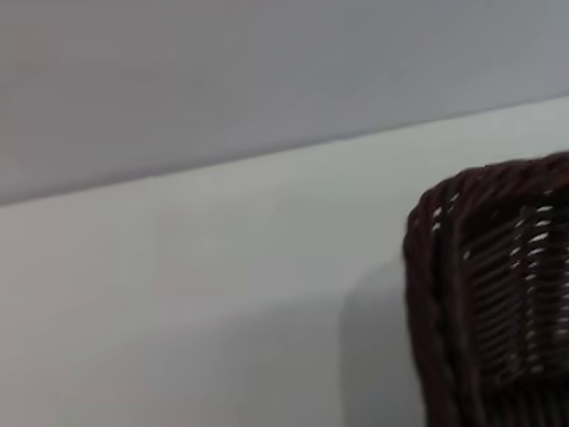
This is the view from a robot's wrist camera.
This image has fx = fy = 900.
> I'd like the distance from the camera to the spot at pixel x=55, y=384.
Around 44.1 centimeters.
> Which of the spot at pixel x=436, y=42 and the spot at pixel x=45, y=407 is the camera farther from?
I'd go with the spot at pixel x=436, y=42.
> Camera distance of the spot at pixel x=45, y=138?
Roughly 48.6 centimeters.
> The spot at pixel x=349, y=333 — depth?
45.6 centimeters from the camera.
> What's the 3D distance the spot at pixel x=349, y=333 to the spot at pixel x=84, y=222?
Close to 16.3 centimeters.
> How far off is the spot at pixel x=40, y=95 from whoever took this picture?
Around 46.2 centimeters.
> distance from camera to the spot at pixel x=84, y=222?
Estimated at 50.9 centimeters.
